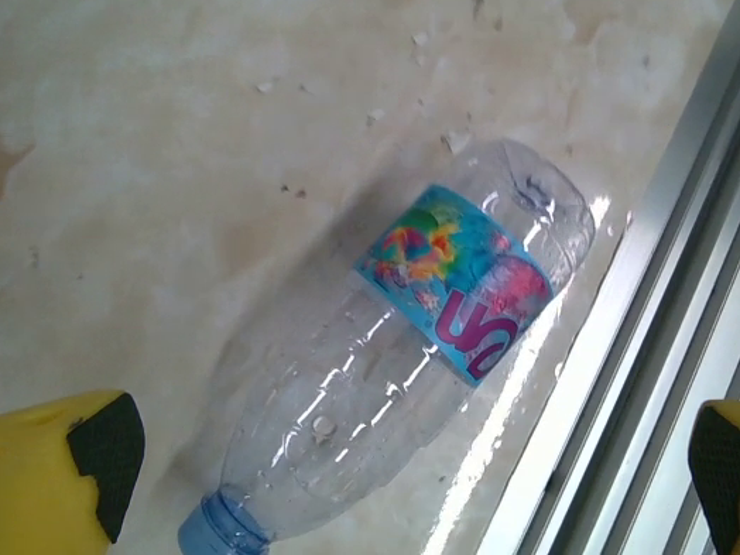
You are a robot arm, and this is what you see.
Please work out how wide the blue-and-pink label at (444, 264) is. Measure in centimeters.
Around 6.3 cm across.
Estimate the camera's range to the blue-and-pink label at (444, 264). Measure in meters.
Depth: 0.198 m.
